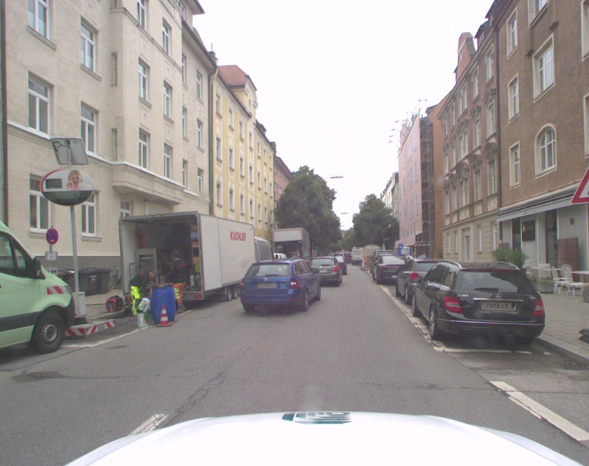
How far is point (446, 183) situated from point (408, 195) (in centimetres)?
1522

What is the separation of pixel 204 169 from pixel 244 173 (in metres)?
11.9

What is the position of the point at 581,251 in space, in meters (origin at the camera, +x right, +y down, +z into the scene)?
(10.49, 0.67, 14.69)

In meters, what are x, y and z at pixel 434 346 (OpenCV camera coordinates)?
(2.40, 1.90, 6.88)

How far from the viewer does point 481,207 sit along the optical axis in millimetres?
26551

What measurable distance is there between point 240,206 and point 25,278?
3527 cm

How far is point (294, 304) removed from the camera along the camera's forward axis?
34.1 ft

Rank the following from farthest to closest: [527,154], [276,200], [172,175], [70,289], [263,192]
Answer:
[276,200]
[263,192]
[172,175]
[527,154]
[70,289]

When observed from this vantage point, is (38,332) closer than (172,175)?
Yes

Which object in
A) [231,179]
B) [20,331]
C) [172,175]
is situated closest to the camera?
[20,331]

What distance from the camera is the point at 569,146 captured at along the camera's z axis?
1553cm

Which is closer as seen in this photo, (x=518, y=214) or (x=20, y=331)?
(x=20, y=331)

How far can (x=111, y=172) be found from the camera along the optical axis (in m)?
19.9

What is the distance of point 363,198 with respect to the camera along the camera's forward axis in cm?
7145

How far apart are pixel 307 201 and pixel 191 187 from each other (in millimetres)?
25985

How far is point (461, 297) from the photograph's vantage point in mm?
6746

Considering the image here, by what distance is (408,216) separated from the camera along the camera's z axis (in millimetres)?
51186

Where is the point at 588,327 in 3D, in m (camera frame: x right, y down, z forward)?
(5.70, 1.80, 7.70)

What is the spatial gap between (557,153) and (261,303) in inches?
544

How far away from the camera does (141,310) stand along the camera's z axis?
10017 millimetres

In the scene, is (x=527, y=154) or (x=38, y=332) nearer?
(x=38, y=332)

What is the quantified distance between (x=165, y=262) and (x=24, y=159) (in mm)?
6210

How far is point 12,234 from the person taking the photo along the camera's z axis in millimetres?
6786
